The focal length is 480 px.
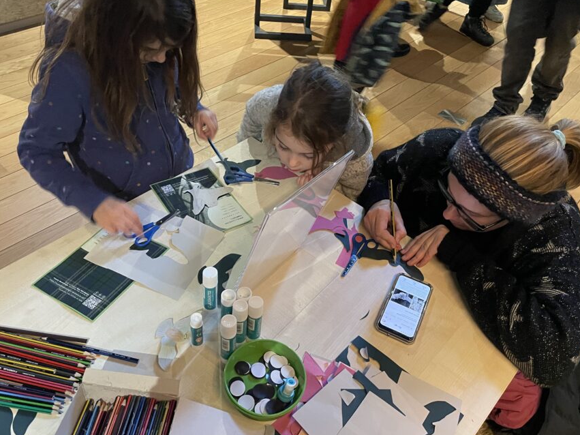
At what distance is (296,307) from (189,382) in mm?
263

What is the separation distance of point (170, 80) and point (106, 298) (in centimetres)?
54

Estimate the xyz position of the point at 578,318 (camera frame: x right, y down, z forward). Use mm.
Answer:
(608, 213, 1015)

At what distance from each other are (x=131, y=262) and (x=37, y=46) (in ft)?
7.62

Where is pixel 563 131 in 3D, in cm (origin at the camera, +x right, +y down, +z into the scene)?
(62, -20, 109)

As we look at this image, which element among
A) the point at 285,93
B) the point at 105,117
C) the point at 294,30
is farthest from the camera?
the point at 294,30

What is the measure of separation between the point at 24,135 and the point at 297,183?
65cm

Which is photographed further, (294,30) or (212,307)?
(294,30)

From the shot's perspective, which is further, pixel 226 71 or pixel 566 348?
pixel 226 71

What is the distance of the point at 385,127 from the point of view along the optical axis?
2618 mm

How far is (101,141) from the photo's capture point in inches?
44.7

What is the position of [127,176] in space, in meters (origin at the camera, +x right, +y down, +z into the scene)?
(-0.43, -0.11, 1.24)

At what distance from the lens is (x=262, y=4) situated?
341 cm

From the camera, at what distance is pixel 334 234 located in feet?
3.80

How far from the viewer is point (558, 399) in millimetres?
1380

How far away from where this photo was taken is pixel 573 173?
107 cm

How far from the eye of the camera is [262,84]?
8.94 feet

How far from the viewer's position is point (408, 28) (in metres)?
3.52

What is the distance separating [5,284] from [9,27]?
8.34 ft

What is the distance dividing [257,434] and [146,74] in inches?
31.4

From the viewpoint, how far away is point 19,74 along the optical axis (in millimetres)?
2523

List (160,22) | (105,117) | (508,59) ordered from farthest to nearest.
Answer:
1. (508,59)
2. (105,117)
3. (160,22)

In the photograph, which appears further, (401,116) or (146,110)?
(401,116)
